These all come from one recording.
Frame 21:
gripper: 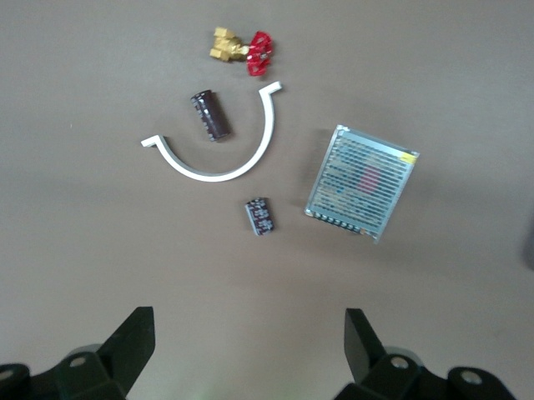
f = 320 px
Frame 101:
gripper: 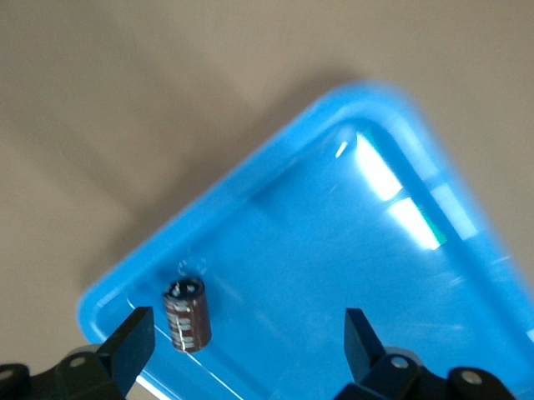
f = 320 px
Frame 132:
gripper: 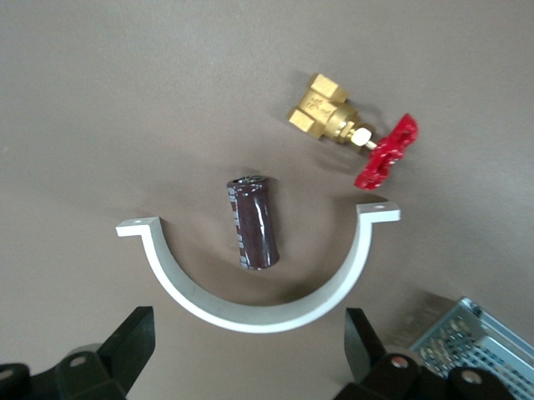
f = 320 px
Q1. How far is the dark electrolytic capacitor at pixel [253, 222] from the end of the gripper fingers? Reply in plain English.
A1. About 0.072 metres.

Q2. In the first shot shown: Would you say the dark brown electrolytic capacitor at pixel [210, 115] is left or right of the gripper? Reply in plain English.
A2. Going by the photo, left.

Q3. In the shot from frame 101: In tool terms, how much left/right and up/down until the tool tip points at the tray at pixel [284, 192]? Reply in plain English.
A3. Needs 0.020 metres to the right and 0.065 metres up to point at the tray at pixel [284, 192].

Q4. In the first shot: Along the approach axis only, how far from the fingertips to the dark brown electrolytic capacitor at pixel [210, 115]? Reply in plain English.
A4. About 0.263 metres.

